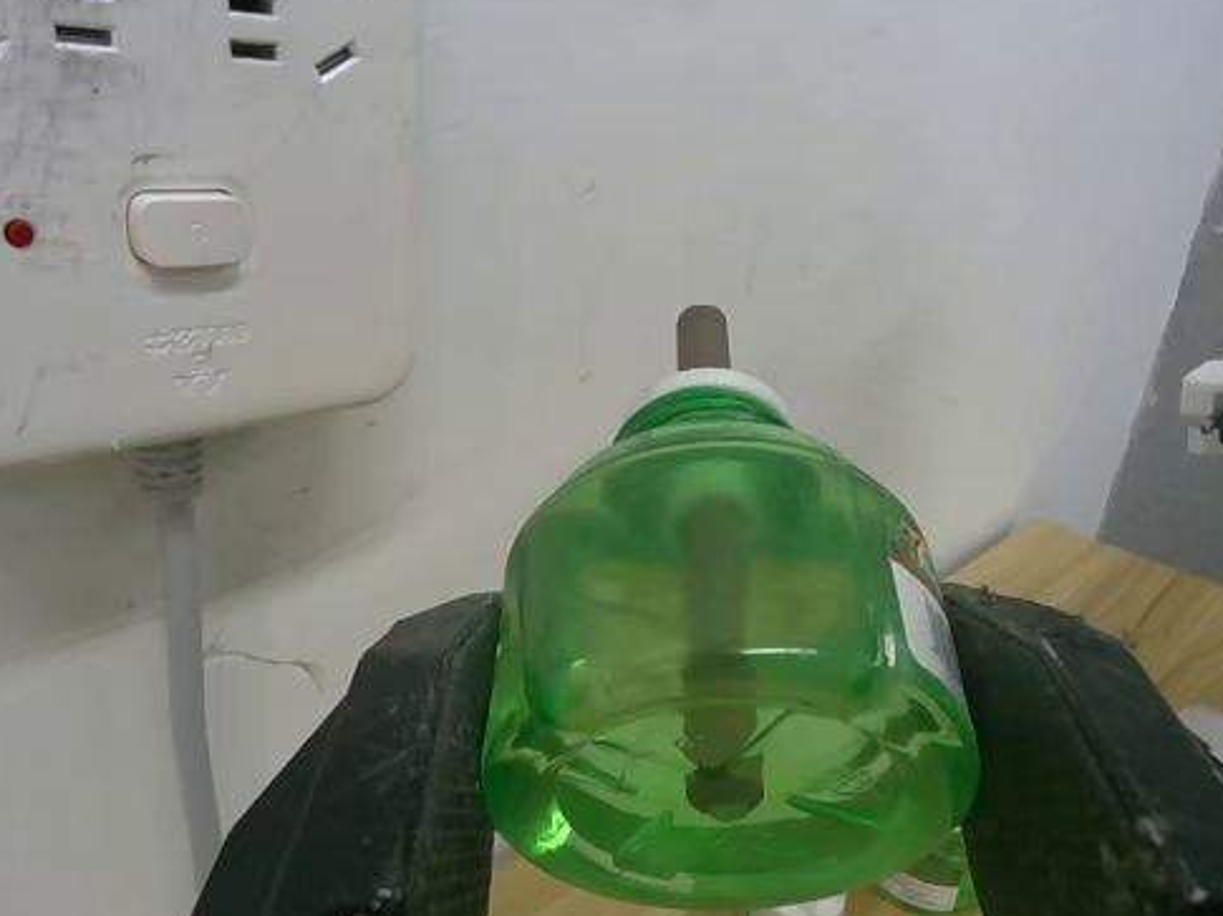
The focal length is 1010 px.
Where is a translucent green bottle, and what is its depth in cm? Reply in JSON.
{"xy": [727, 677], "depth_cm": 7.6}
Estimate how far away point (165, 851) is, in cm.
22.8
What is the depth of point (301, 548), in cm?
22.6
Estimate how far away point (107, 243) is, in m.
0.142
